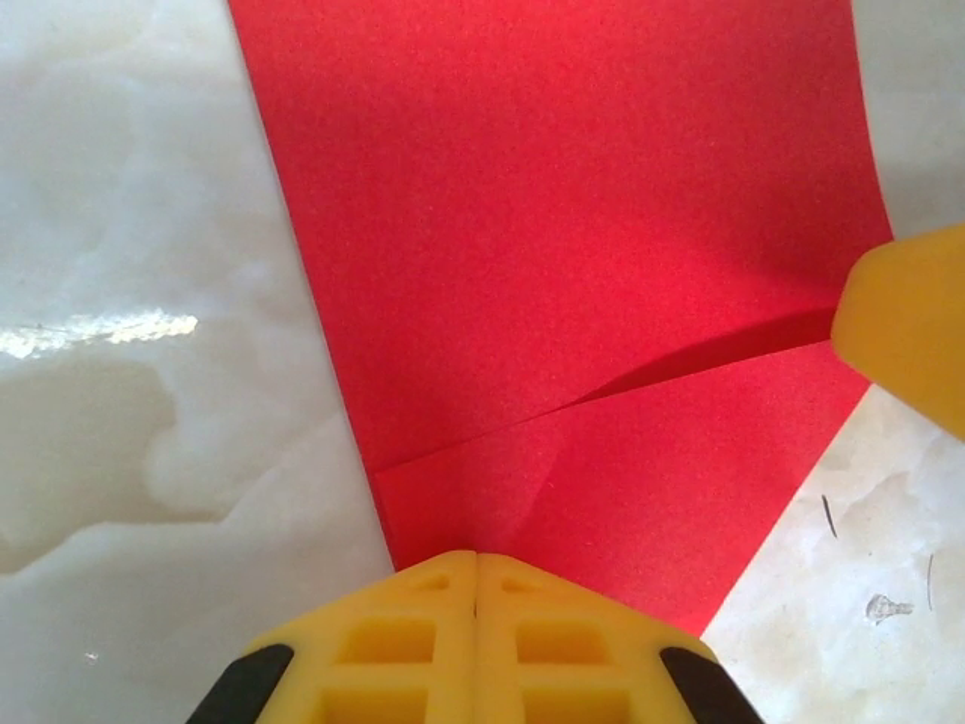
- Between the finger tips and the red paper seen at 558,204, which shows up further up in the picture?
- The red paper seen at 558,204.
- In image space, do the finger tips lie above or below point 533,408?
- Below.
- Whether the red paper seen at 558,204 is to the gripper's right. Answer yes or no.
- Yes.
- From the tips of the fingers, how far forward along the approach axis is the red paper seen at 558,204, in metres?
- About 0.027 m.
